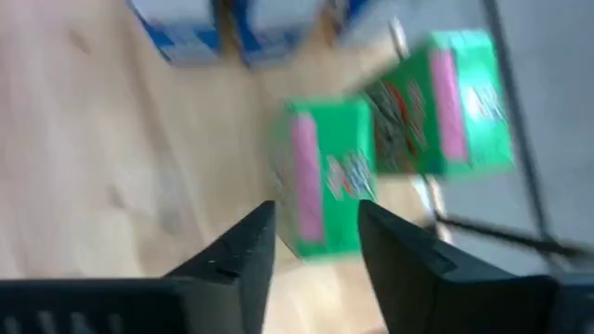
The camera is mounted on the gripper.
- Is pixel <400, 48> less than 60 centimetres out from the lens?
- yes
